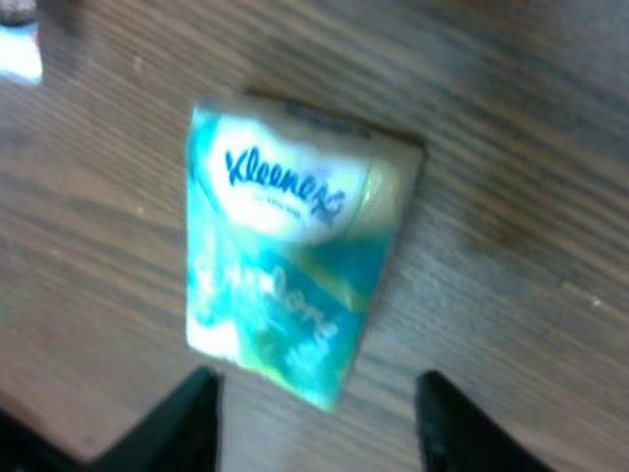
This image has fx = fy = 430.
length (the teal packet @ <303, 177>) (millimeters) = 71
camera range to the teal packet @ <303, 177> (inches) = 3.6
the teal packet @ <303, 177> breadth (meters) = 0.050
